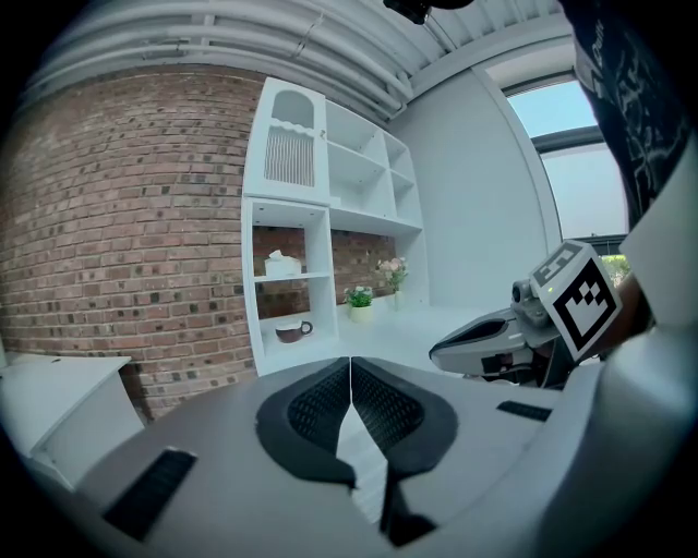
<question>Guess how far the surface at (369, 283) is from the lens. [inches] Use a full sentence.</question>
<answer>The distance from the camera to the surface at (369, 283) is 44.8 in.</answer>
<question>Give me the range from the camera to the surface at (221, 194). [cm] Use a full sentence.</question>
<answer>Measured from the camera, the surface at (221, 194) is 60.4 cm away.</answer>
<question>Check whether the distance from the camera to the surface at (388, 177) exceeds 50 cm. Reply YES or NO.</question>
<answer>YES</answer>
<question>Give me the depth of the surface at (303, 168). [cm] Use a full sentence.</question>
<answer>In camera coordinates, the surface at (303, 168) has a depth of 52.3 cm.</answer>
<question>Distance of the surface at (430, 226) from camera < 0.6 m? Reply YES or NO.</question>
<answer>NO</answer>
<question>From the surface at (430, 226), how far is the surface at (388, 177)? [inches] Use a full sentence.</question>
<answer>The direct distance between the surface at (430, 226) and the surface at (388, 177) works out to 16.0 in.</answer>
